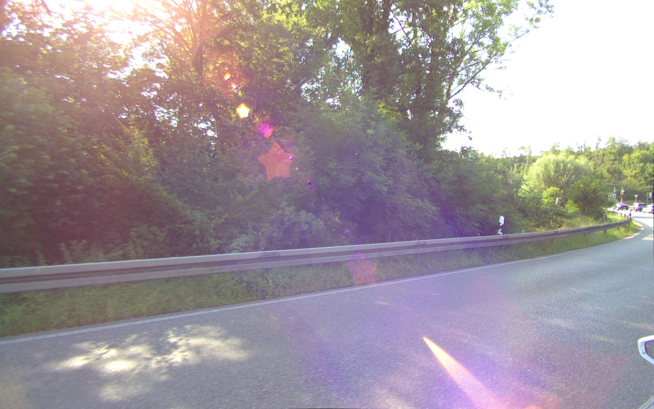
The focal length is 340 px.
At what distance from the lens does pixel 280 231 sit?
891 cm

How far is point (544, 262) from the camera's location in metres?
9.36

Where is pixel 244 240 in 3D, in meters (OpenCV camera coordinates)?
(-1.96, 0.75, 7.73)

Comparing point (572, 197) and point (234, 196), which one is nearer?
point (234, 196)

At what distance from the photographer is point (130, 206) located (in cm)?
877

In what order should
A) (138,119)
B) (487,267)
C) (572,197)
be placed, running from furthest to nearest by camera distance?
(572,197) > (138,119) > (487,267)

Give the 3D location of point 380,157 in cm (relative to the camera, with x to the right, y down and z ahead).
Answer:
(171, -157, 1121)

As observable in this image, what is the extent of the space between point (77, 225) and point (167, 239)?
1918 millimetres

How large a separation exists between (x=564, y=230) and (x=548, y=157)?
49.3 metres

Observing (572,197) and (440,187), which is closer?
(440,187)

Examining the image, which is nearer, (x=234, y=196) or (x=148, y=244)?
(x=148, y=244)

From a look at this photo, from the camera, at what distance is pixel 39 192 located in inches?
267

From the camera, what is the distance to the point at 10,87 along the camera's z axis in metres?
6.06

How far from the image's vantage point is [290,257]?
6.43 metres

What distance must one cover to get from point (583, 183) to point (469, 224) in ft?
76.2

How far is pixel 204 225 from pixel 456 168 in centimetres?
834

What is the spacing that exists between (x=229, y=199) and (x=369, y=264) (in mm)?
3853

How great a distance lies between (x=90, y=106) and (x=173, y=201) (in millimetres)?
5864

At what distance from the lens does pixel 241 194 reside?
8.84 metres

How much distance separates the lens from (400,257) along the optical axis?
26.8ft

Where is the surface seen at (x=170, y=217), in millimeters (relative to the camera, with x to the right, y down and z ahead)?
(-3751, 245, 7915)

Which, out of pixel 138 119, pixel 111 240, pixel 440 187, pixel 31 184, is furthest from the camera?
pixel 138 119

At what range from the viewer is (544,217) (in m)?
26.8
